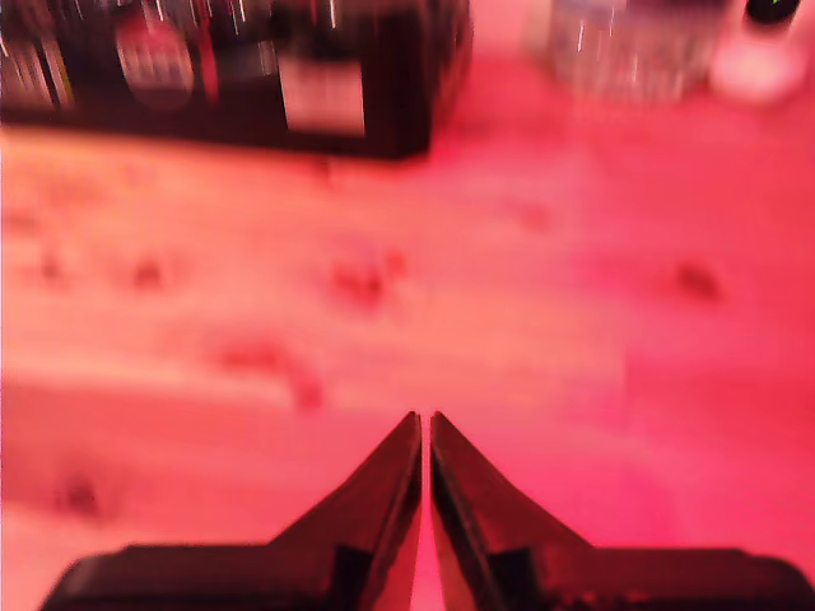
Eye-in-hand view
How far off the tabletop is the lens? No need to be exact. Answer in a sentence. It's 0.22 m up.
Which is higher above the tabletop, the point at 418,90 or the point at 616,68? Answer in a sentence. It's the point at 418,90.
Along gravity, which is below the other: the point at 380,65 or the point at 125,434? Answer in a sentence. The point at 125,434 is lower.
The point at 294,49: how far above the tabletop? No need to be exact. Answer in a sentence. It's 0.08 m up.
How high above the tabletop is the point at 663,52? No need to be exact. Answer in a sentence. Its height is 0.04 m.
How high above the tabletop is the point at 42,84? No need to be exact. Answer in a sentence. It's 0.05 m up.
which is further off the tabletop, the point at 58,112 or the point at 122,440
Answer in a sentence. It's the point at 58,112.
